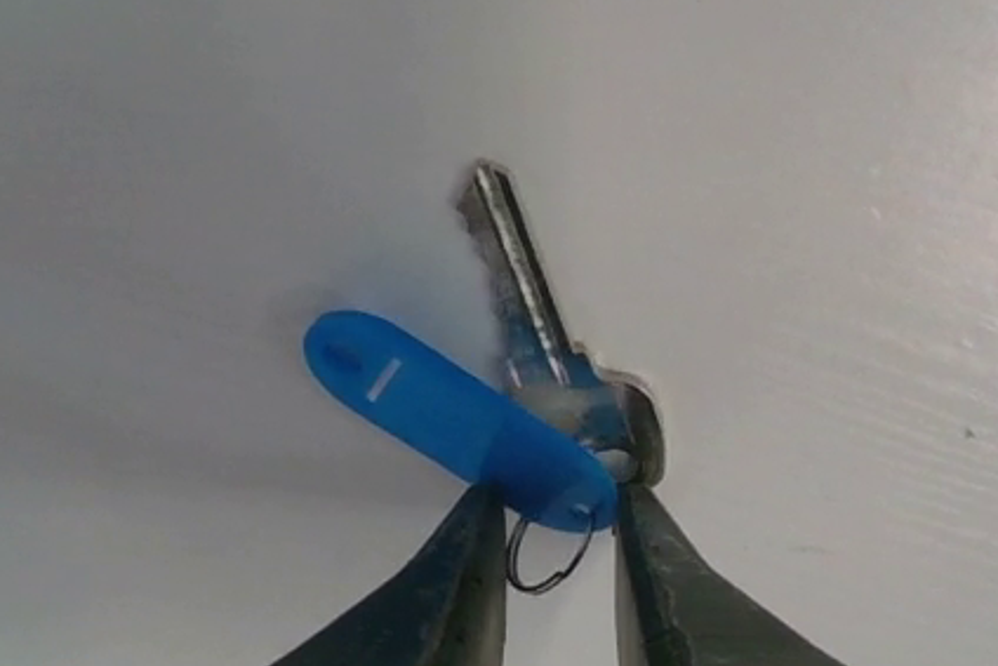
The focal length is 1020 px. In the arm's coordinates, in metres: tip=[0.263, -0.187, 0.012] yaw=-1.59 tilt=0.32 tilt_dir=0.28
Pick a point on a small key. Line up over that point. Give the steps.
Small key: at (589, 405)
Where the gripper would land: (558, 502)
Offset right in the image ~ 0.004 m
Offset up in the image ~ 0.016 m
Image right, in the arm's axes = (cos(yaw), sin(yaw)) = (cos(-1.59), sin(-1.59)) = (-0.019, -1.000)
Image up, in the arm's axes = (-sin(yaw), cos(yaw)) = (1.000, -0.019)
Move = offset right * image right + offset up * image up = 0.004 * (-0.019, -1.000) + 0.016 * (1.000, -0.019) = (0.016, -0.004) m
Target = tip + move = (0.263, -0.187) + (0.016, -0.004) = (0.279, -0.191) m
Distance to move = sqrt(0.016**2 + (-0.004)**2) = 0.016 m
Lined up before the move (within 0.02 m)? 0.016 < 0.02, so yes
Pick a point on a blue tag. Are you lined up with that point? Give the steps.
Blue tag: at (380, 370)
Where the gripper would land: (558, 502)
Offset right in the image ~ -0.023 m
Offset up in the image ~ 0.024 m
Image right, in the arm's axes = (cos(yaw), sin(yaw)) = (cos(-1.59), sin(-1.59)) = (-0.019, -1.000)
Image up, in the arm's axes = (-sin(yaw), cos(yaw)) = (1.000, -0.019)
Move = offset right * image right + offset up * image up = -0.023 * (-0.019, -1.000) + 0.024 * (1.000, -0.019) = (0.024, 0.023) m
Target = tip + move = (0.263, -0.187) + (0.024, 0.023) = (0.287, -0.164) m
Distance to move = sqrt(0.024**2 + 0.023**2) = 0.033 m
Lined up (within 0.02 m)? 0.033 >= 0.02, so no
